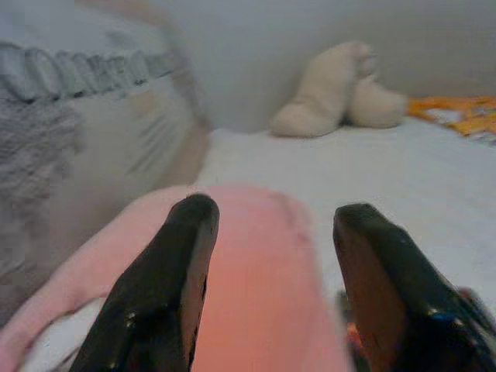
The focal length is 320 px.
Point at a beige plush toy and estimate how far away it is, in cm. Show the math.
Position in the image: (338, 85)
Edges: (329, 50), (339, 124)
Size in the image = sqrt((339 - 329)**2 + (124 - 50)**2) = 75 px
Real size ~ 24.7 cm
Distance = focal length * real size / size in the image = 320 * 24.7 / 75 = 105.4 cm
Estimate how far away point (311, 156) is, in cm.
83.7
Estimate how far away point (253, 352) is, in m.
0.18
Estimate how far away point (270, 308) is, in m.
0.21
